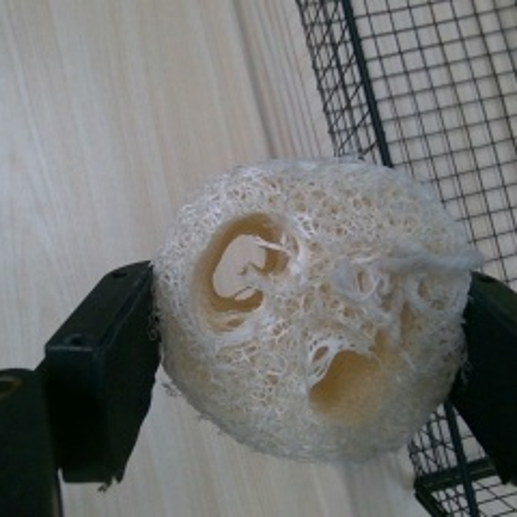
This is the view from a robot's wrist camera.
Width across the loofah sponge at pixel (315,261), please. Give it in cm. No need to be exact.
Something like 6 cm.
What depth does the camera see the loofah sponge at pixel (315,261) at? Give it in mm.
Its depth is about 81 mm.
